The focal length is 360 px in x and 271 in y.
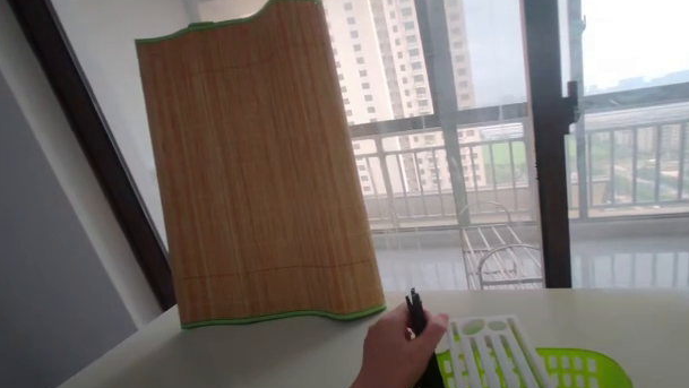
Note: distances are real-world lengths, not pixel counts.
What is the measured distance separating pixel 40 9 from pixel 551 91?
120.2 cm

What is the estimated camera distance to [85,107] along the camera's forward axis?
1.020m

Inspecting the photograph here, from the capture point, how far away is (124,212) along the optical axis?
112.3cm

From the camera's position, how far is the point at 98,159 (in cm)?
107.1

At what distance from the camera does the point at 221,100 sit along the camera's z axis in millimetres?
759

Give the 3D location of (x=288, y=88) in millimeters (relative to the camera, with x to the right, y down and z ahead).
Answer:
(-106, -277, 708)

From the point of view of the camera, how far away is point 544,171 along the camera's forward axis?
2.375 ft

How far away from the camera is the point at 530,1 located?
598 mm

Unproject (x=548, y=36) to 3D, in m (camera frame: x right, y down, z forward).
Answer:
(0.381, -0.388, 0.617)

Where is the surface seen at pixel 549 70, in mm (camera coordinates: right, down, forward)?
(395, -315, 639)

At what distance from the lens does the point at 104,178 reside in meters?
1.088

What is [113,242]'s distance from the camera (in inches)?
44.10

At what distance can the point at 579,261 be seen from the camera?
101.37 inches
